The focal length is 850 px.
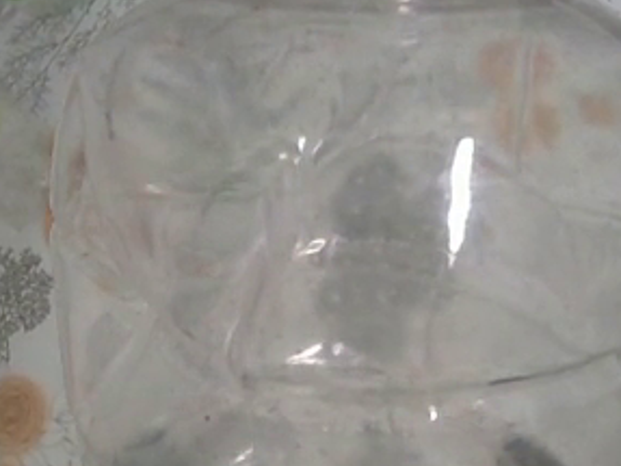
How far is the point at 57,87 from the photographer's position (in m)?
0.49

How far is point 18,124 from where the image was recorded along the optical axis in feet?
1.46

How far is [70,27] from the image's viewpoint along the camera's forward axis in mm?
500

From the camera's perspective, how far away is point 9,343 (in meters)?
0.46

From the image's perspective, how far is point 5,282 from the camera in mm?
467

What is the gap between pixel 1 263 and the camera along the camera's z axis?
471mm

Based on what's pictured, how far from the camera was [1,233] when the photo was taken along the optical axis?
0.48 metres

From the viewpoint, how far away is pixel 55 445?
1.429ft
